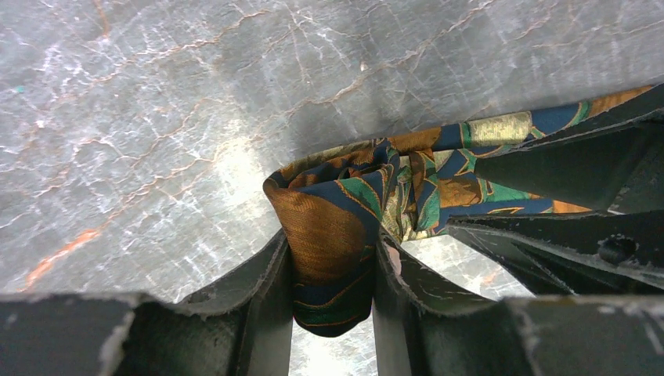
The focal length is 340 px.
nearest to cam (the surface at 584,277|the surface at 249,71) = surface at 584,277
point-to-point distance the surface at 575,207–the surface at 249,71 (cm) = 19
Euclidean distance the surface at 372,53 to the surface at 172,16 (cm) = 10
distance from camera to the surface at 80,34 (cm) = 17
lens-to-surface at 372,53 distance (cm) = 18
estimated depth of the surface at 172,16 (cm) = 17
